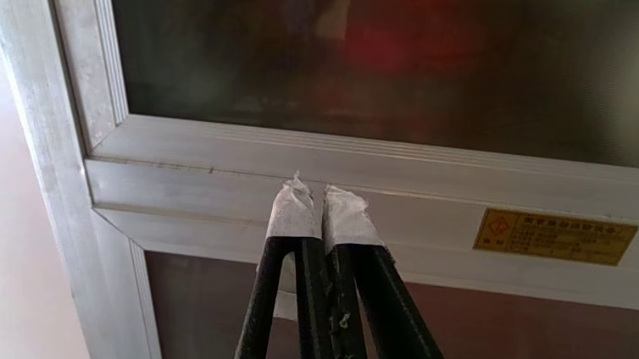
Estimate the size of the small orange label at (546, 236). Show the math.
Physical span ≈ 9.2 cm
Edges: (479, 228), (629, 246)
Apparent span = sqrt((629 - 479)^2 + (246 - 228)^2) = 151 px
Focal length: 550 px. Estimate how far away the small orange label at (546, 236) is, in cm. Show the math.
Distance from the camera = focal length * physical span / apparent span = 550 * 9.2 / 151 = 33.5 cm
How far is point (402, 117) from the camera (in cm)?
32.6
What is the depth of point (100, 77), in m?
0.333
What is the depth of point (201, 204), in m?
0.375
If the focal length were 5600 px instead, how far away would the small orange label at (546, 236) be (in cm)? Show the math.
Distance from the camera = focal length * physical span / apparent span = 5600 * 9.2 / 151 = 341.2 cm
